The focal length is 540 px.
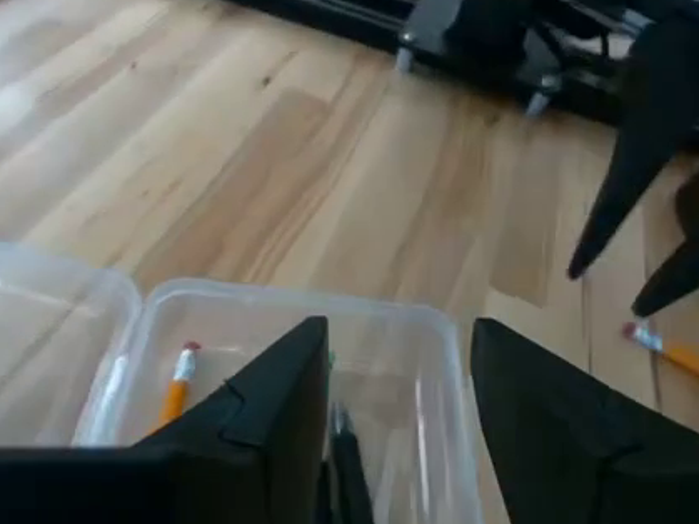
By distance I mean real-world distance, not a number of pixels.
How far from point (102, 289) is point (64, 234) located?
0.041 m

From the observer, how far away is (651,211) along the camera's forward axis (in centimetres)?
35.3

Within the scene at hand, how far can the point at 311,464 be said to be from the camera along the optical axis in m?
0.087

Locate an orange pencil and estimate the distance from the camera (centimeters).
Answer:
(177, 386), 22.3 centimeters

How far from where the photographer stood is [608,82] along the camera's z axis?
0.397m

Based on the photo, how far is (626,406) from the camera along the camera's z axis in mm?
68

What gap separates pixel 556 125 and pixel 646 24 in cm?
23.8

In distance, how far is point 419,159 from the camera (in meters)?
0.351

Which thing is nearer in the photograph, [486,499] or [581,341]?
[486,499]

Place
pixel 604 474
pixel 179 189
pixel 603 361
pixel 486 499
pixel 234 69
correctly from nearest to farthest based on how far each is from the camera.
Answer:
pixel 604 474 < pixel 486 499 < pixel 603 361 < pixel 179 189 < pixel 234 69

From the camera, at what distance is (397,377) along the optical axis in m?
0.246

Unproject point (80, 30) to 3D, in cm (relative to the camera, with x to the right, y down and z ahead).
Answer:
(-19.3, -16.6, 38.6)

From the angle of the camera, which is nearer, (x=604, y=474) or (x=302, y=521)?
(x=604, y=474)

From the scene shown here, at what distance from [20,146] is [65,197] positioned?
51 millimetres

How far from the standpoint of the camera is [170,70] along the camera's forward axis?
0.371m

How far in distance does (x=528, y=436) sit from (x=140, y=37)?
1.339ft

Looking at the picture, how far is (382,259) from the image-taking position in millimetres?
291

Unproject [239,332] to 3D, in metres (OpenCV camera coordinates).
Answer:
(-0.050, 0.032, 0.246)
